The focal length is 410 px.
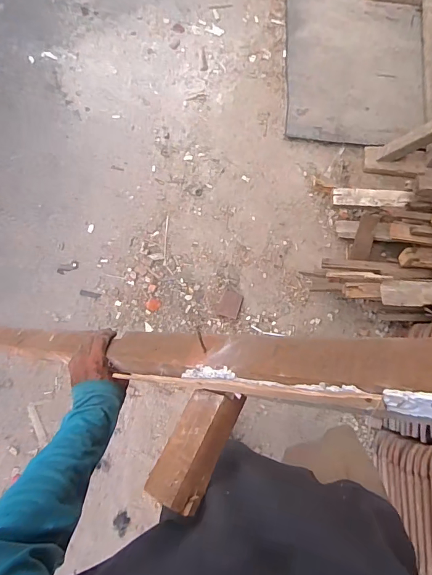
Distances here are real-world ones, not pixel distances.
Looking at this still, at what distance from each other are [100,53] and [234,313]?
4.194ft

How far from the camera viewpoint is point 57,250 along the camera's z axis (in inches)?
62.33

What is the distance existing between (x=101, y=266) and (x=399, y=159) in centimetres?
121.3

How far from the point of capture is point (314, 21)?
1.87 metres

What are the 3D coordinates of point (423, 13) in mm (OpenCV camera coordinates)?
(917, -1211, 1846)

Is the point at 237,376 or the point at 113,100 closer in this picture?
the point at 237,376

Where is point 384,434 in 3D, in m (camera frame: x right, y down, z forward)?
(0.574, 0.502, 1.363)

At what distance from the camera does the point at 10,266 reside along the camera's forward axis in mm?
1566

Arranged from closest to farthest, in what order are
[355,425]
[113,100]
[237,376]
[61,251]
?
[237,376], [355,425], [61,251], [113,100]

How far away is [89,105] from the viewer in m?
1.76

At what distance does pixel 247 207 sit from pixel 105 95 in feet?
2.54

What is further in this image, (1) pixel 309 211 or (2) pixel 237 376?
(1) pixel 309 211

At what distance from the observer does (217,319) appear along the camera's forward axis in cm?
149.9

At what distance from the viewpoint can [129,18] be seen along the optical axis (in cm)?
190.2

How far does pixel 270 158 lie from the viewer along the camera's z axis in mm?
1656

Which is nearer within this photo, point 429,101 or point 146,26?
point 429,101

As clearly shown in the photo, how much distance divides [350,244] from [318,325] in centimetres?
33.0

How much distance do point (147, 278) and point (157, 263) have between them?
0.07 metres

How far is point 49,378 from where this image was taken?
1443 millimetres

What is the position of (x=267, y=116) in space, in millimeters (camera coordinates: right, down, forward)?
(208, -691, 1692)

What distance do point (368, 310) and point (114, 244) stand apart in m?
0.97

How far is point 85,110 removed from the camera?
5.733ft

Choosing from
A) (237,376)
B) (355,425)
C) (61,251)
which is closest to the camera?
(237,376)
